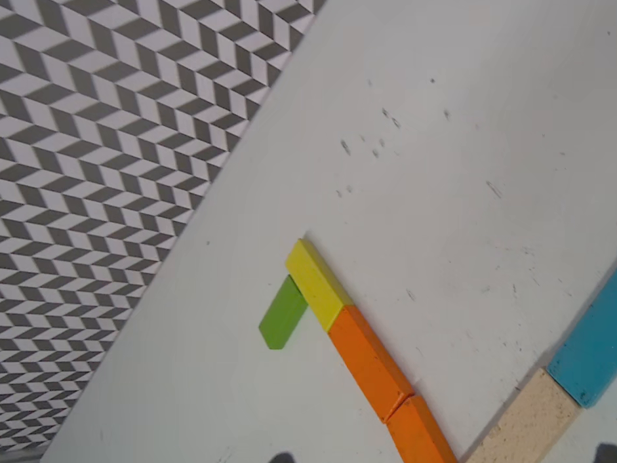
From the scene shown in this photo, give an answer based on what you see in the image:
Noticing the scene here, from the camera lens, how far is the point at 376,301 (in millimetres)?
326

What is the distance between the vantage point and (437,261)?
291 mm

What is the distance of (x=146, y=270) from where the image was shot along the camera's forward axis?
63.5cm

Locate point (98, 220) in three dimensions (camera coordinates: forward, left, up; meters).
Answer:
(0.560, 0.226, 0.012)

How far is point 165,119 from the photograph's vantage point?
1.652ft

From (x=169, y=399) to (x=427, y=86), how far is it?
415mm

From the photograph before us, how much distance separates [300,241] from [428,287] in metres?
0.134

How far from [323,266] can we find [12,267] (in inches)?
15.13

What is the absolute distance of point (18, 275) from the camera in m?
0.575

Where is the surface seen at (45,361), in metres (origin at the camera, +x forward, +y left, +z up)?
(0.688, 0.338, -0.161)

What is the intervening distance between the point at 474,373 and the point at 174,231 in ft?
1.455

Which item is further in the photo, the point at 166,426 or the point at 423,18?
the point at 166,426

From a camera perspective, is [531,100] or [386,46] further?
[386,46]

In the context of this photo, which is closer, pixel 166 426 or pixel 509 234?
pixel 509 234

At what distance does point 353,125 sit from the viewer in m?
0.382

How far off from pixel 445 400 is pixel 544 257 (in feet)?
0.345

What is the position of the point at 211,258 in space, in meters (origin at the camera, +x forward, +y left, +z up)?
(0.518, 0.098, -0.028)

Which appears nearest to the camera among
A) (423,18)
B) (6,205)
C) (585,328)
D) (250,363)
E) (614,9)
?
(585,328)

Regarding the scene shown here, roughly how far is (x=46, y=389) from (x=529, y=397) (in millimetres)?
708

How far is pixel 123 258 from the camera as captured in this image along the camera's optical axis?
24.01 inches

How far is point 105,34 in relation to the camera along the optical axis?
17.10 inches

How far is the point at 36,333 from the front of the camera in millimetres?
648

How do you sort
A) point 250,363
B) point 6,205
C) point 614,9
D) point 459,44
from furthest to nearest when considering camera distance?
point 6,205 → point 250,363 → point 459,44 → point 614,9
